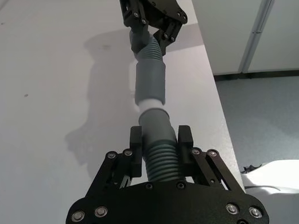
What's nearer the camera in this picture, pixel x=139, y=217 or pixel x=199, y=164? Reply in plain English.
Looking at pixel x=139, y=217 and pixel x=199, y=164, the camera sits closer to pixel x=139, y=217.
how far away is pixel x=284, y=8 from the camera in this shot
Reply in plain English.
The depth at pixel x=284, y=8 is 909 millimetres.
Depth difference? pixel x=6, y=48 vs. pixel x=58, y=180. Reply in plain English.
Subtracting the depth of pixel x=58, y=180 from that of pixel x=6, y=48 gives 162 millimetres.
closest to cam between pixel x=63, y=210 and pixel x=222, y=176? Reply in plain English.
Of pixel x=63, y=210 and pixel x=222, y=176, nearest the camera position is pixel x=222, y=176.
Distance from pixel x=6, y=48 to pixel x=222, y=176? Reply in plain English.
The actual distance between pixel x=222, y=176 and pixel x=6, y=48 is close to 452 millimetres.
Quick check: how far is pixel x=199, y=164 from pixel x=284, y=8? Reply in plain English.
The 3D distance between pixel x=199, y=164 and pixel x=284, y=8 comes to 1035 millimetres.
